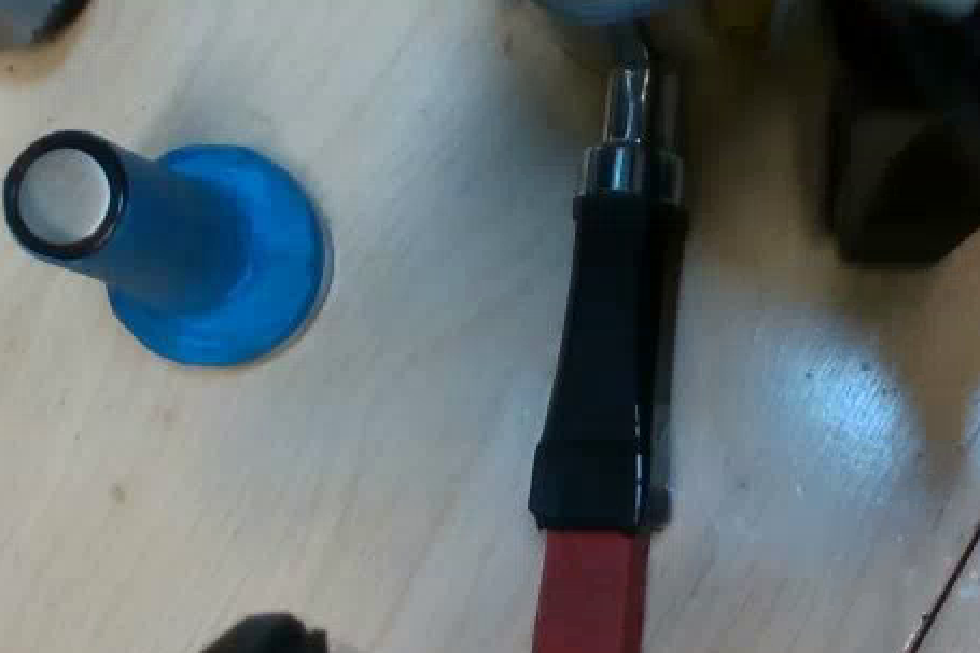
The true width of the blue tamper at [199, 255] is 4.6 cm.
